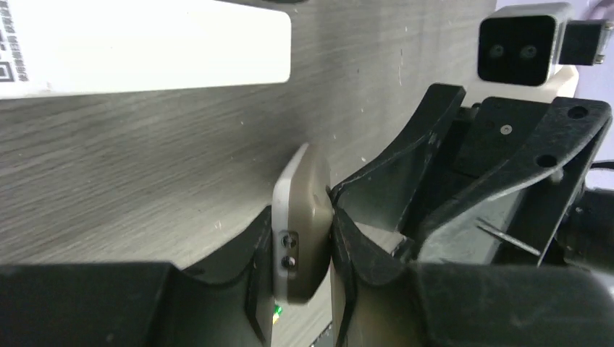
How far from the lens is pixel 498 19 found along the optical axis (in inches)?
7.22

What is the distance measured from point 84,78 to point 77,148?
35 mm

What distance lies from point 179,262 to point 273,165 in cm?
8.3

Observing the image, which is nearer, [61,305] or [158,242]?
[61,305]

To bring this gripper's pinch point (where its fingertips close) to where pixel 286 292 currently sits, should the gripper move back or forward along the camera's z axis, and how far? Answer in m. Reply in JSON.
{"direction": "back", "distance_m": 0.038}

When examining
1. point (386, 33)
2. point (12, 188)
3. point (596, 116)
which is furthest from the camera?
point (386, 33)

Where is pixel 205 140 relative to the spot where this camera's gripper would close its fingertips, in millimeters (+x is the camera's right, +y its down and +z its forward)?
(-51, -36, 17)

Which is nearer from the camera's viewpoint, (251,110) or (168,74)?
(168,74)

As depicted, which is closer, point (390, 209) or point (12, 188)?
point (12, 188)

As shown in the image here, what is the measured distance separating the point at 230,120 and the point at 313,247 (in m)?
0.098

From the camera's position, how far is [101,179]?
0.433 feet

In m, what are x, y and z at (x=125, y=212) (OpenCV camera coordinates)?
(-0.084, 0.018, 0.143)

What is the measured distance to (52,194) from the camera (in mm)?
120

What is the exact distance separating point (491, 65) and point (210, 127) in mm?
179

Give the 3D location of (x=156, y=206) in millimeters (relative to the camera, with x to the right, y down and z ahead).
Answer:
(-75, 16, 154)

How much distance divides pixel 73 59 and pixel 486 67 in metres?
0.220

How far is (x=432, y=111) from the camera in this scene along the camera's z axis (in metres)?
0.191

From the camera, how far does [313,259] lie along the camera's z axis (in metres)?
0.110

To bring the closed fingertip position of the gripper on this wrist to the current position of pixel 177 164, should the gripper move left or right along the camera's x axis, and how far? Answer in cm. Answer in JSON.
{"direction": "left", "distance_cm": 6.2}

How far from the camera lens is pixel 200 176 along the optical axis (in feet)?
0.557

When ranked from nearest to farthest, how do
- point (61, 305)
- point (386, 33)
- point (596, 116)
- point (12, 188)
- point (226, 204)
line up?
point (61, 305) → point (12, 188) → point (596, 116) → point (226, 204) → point (386, 33)

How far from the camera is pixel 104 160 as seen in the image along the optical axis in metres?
0.131

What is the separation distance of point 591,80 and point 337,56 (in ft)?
1.810

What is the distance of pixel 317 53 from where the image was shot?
8.60 inches

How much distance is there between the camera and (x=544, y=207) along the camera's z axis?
14.8 cm

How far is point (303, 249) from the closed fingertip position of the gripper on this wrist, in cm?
4.1

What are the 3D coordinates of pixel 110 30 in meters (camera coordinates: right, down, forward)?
(-0.066, -0.048, 0.103)
